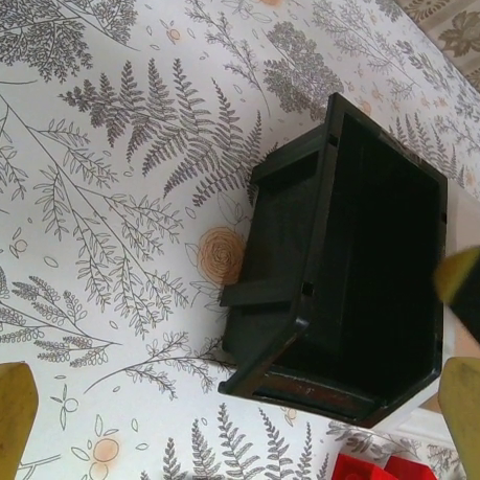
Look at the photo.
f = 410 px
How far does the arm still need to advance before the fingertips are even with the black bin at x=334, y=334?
Close to 6.8 inches.
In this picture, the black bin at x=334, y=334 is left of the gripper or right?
For the black bin at x=334, y=334, it's right.
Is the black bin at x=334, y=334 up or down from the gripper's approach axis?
It's down.
